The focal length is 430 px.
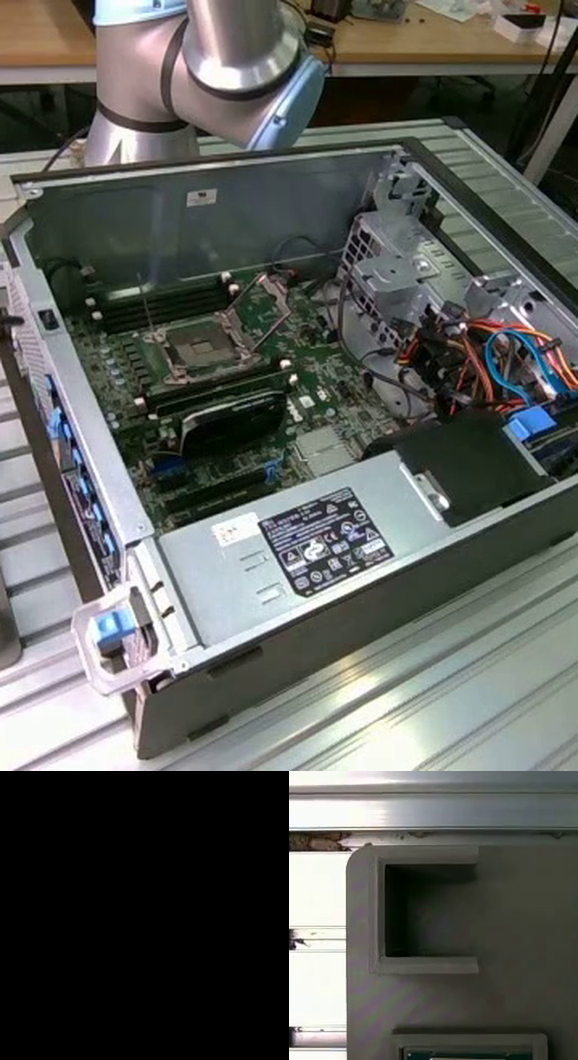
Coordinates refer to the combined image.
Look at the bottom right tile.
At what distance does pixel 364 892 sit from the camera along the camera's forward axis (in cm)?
16.5

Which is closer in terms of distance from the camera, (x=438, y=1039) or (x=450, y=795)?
(x=438, y=1039)

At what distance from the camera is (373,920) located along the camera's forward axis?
0.127m

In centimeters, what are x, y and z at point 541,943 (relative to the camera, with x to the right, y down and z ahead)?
(4.2, 1.1, 16.4)

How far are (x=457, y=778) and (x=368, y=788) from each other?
0.036 metres

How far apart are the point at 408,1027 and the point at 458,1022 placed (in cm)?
1.9

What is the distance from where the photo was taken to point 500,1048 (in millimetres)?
151

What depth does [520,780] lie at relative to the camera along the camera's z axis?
0.176 meters

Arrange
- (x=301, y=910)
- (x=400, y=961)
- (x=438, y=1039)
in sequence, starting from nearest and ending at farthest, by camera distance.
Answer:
(x=400, y=961) < (x=438, y=1039) < (x=301, y=910)

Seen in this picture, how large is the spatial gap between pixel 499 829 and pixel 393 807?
0.043m

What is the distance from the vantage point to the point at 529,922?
0.165m

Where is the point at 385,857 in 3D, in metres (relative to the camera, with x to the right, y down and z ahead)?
(-0.014, -0.017, 0.128)

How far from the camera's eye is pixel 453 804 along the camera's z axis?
0.175 metres

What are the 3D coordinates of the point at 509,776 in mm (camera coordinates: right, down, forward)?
(31, -56, 176)

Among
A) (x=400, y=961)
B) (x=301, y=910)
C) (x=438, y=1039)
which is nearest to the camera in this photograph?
(x=400, y=961)

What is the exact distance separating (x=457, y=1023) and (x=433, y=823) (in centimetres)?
8.0

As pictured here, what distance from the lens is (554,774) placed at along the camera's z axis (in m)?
0.176

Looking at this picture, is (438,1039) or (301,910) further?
(301,910)

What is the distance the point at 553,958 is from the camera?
0.164 metres

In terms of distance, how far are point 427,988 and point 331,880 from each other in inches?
2.28

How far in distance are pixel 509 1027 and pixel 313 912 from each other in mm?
90

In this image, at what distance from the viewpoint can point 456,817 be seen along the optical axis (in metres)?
0.175
